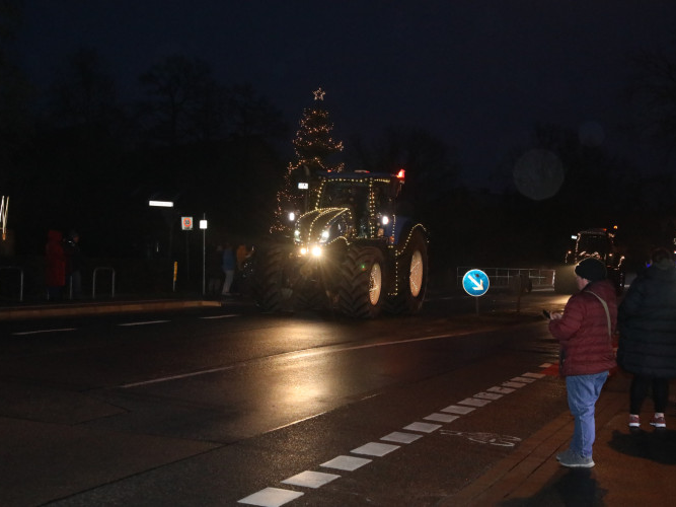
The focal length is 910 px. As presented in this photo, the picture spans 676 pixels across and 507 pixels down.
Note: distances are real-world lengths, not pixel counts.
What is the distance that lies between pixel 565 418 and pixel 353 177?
13.0m

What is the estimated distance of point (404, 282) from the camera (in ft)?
74.9

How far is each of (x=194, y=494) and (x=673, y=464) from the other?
159 inches

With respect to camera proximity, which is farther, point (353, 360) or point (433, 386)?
point (353, 360)

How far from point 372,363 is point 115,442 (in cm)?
633

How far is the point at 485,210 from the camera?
63.8 meters

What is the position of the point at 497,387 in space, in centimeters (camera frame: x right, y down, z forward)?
(210, 177, 1199)

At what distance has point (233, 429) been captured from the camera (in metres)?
8.64

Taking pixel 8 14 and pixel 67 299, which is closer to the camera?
pixel 67 299

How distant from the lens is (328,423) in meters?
9.10

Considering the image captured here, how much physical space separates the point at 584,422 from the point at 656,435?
1.83 m

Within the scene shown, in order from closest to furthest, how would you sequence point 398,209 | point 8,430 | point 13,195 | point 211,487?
point 211,487 → point 8,430 → point 398,209 → point 13,195

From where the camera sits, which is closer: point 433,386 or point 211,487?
point 211,487

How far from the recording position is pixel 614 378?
1320 cm

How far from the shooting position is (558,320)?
7.40 m

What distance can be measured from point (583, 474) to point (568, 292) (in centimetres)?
3537

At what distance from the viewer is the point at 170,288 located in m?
32.0

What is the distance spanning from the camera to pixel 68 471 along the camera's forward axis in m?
6.84

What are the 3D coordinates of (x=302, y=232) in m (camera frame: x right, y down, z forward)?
(-0.81, -0.47, 20.66)

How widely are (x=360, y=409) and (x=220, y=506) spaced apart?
3.99 meters

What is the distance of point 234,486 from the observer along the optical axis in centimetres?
662

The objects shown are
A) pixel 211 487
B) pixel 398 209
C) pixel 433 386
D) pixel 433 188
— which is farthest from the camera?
pixel 433 188

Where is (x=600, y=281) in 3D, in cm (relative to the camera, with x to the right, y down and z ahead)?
(218, 23, 753)
